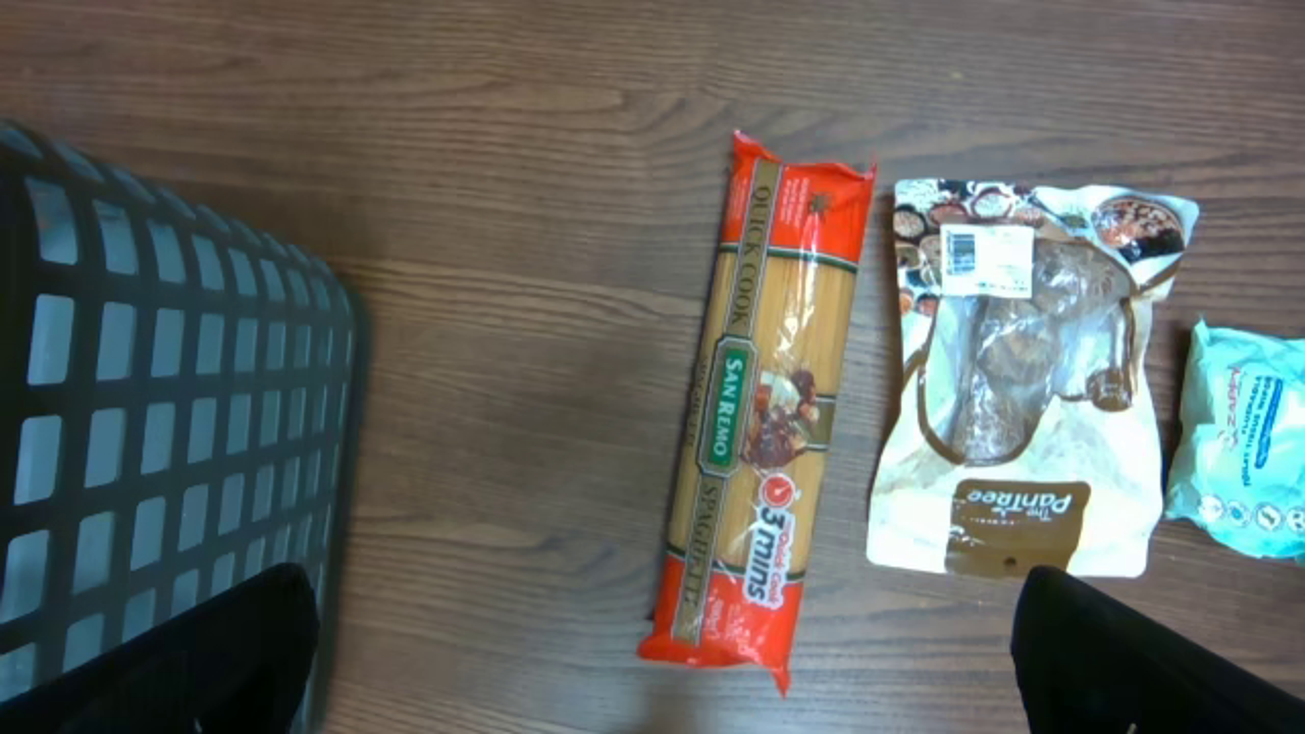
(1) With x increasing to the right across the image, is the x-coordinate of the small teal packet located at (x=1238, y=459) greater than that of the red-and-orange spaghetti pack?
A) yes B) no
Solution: A)
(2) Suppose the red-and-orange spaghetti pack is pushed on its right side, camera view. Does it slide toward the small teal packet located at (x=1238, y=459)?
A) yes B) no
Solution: B)
